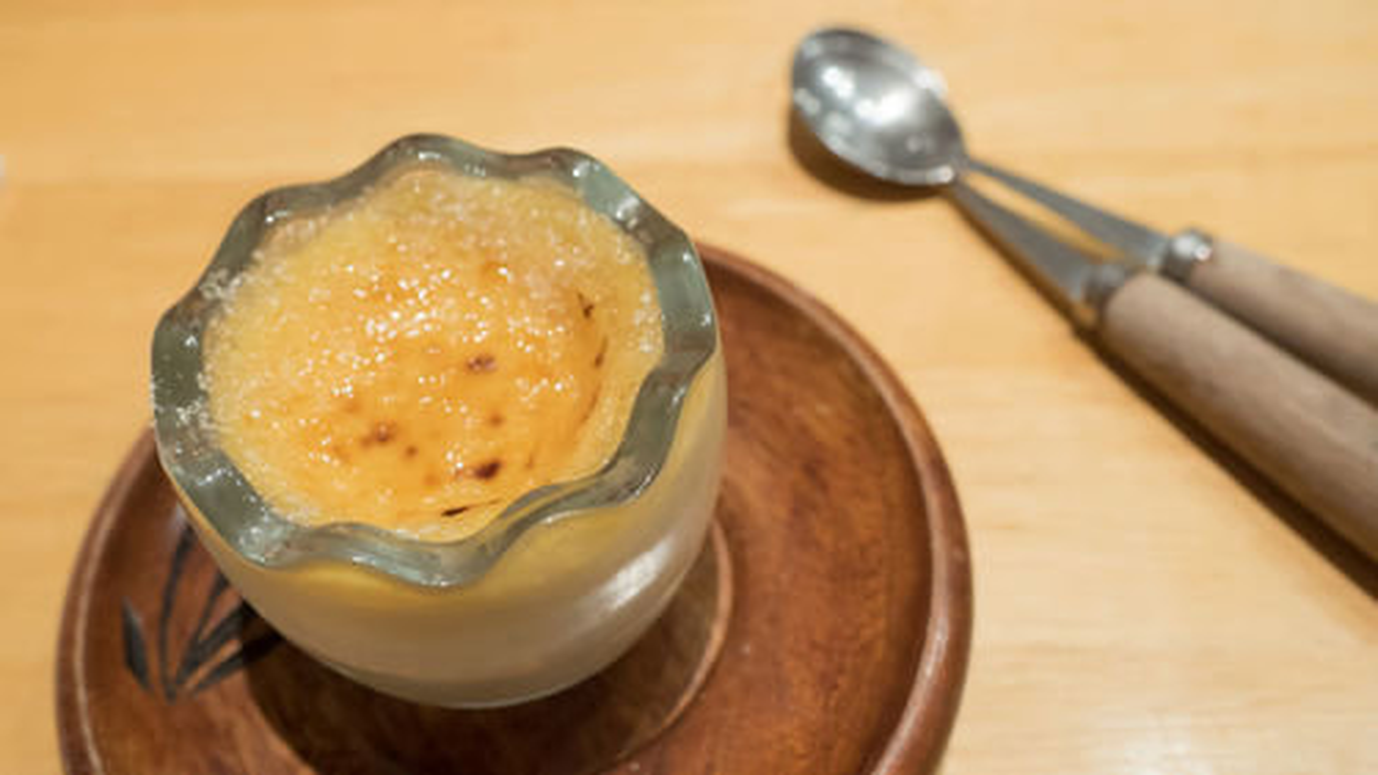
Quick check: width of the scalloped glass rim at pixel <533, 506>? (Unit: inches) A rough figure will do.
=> 3 in.
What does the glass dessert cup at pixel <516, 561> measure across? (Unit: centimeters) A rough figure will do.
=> 7 cm.
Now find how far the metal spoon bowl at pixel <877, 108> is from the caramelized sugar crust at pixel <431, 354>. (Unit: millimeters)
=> 131 mm.
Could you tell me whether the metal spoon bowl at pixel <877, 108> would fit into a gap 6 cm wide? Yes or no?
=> Yes.
